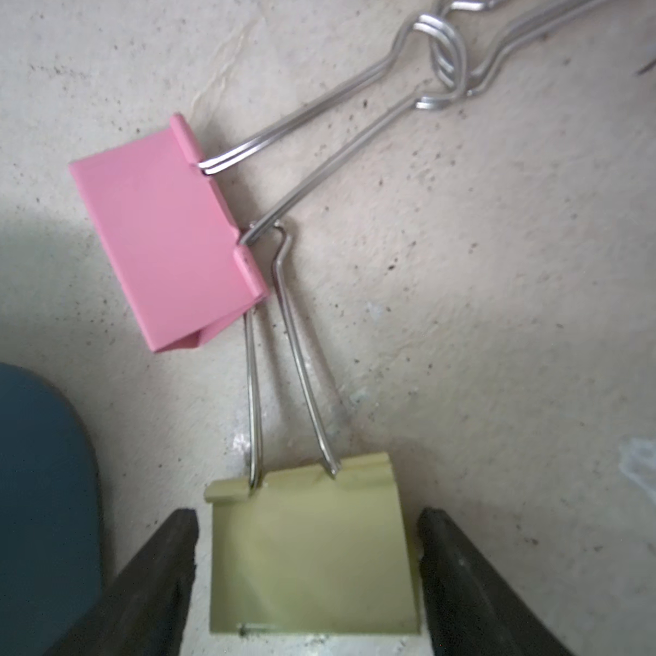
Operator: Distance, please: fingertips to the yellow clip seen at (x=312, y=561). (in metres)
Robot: 0.007 metres
